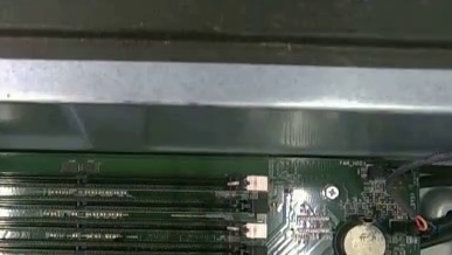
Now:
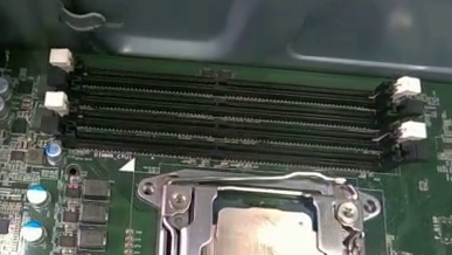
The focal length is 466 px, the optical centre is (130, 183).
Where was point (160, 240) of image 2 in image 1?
out of view
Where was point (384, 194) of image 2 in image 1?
out of view
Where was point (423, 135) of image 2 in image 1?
[264, 235]
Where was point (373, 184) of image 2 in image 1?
out of view
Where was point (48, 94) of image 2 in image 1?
out of view
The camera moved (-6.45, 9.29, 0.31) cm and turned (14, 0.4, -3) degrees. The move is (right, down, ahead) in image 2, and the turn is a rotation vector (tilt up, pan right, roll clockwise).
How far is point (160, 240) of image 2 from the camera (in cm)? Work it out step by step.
Match in image 1: out of view, so can't triangulate
Depth ≈ 18.4 cm
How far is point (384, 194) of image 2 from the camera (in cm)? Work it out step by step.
Match in image 1: out of view, so can't triangulate
Depth ≈ 19.7 cm
